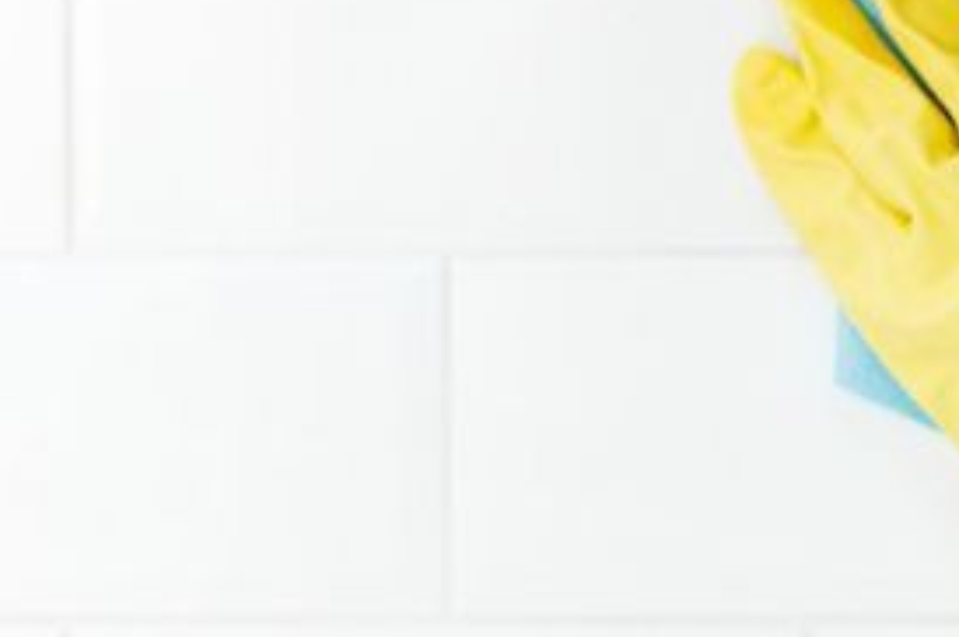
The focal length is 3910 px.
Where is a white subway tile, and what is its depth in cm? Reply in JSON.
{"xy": [418, 68], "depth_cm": 104.2}
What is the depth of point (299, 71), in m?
1.042
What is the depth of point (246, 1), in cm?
104.2
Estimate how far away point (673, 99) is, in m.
1.041
